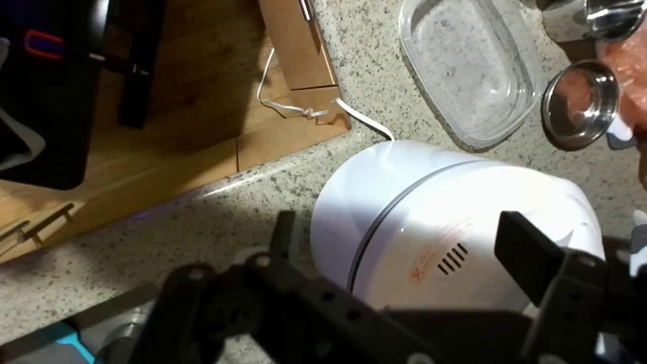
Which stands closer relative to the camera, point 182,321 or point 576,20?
point 182,321

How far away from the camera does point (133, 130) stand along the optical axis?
1.275 m

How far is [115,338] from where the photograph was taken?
666 millimetres

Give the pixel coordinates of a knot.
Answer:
(310, 112)

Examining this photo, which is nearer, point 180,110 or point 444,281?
point 444,281

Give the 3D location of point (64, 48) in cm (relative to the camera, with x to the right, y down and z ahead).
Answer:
(-33.9, -17.5, 48.2)

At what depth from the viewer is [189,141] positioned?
1.334 meters

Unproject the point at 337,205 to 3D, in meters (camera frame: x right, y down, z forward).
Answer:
(0.013, 0.026, 0.425)

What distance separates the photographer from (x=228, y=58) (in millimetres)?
1313

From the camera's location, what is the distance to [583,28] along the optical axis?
527 mm

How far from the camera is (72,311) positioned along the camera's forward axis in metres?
0.487

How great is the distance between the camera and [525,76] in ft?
1.851

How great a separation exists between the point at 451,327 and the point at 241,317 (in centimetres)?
6.2

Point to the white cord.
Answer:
(366, 119)

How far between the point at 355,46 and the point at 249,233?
0.972 ft

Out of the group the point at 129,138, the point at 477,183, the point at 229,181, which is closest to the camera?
the point at 477,183

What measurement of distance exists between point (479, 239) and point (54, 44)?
554 mm

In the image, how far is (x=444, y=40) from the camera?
1.730 feet

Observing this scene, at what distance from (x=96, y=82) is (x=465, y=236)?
0.523 meters
